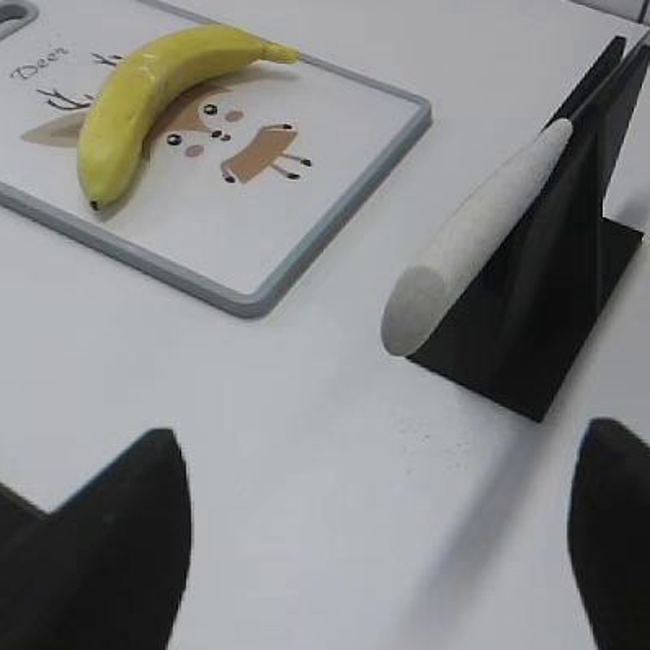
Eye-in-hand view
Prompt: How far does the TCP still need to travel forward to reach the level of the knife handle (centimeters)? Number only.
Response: 16

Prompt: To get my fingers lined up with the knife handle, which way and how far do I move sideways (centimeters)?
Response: right 4

